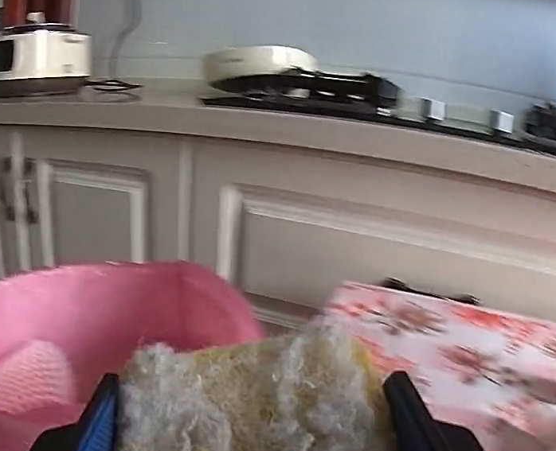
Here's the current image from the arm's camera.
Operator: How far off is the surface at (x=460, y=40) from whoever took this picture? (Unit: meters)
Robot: 1.046
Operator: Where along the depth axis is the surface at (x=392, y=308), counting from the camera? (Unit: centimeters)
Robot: 56.7
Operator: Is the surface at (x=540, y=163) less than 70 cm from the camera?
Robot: Yes
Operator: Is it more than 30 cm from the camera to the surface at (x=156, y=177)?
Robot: Yes
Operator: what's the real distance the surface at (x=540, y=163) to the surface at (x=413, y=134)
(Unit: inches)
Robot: 6.3
